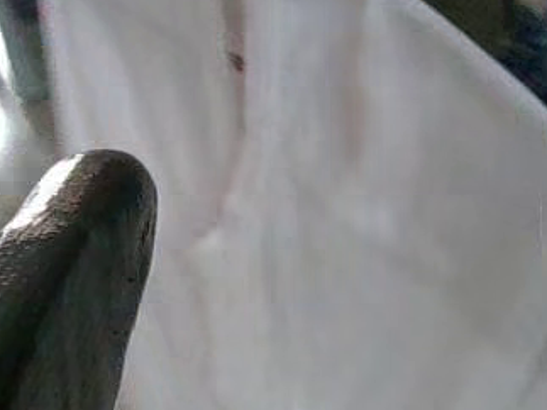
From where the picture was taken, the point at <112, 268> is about 8 cm away.
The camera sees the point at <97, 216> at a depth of 8 cm.
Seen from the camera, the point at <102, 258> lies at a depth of 8 cm.
